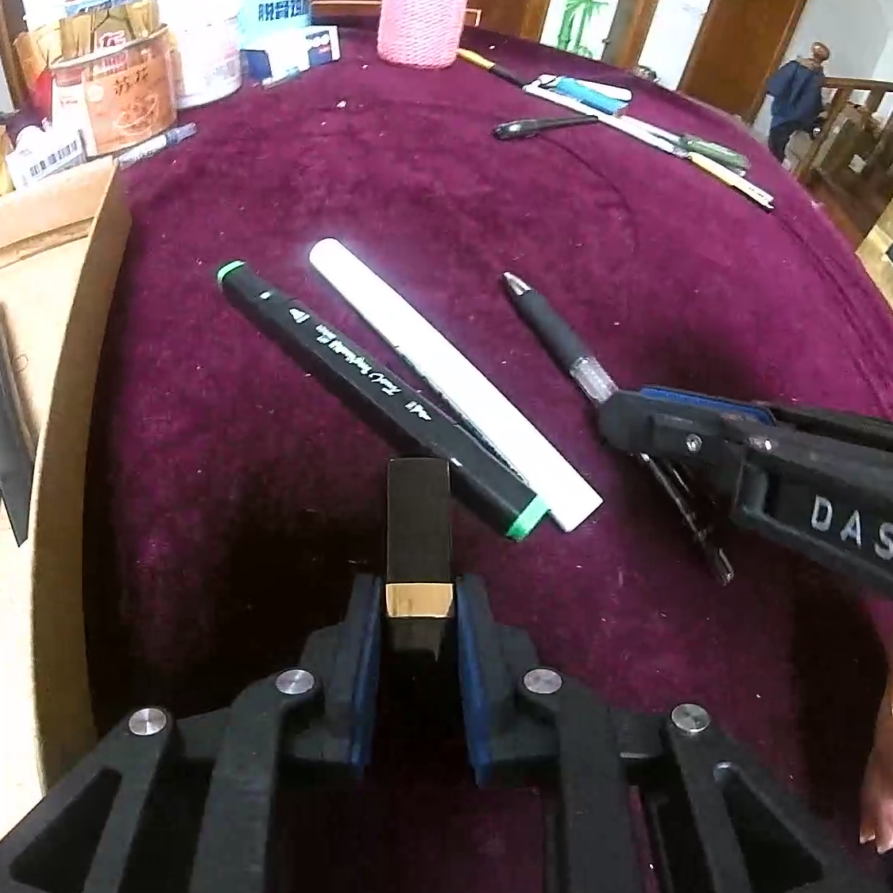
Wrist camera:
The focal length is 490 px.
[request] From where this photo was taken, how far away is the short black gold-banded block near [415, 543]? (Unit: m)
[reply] The short black gold-banded block near [415, 543] sits about 0.120 meters away.
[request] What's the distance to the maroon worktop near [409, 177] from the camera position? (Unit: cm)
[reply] The camera is 23.3 centimeters from the maroon worktop near [409, 177].
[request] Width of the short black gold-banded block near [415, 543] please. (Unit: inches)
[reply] I'd put it at 0.6 inches.
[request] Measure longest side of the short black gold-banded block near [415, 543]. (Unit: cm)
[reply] About 5.0 centimeters, I think.
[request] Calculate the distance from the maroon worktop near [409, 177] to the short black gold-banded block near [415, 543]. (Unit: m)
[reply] Around 0.206 meters.
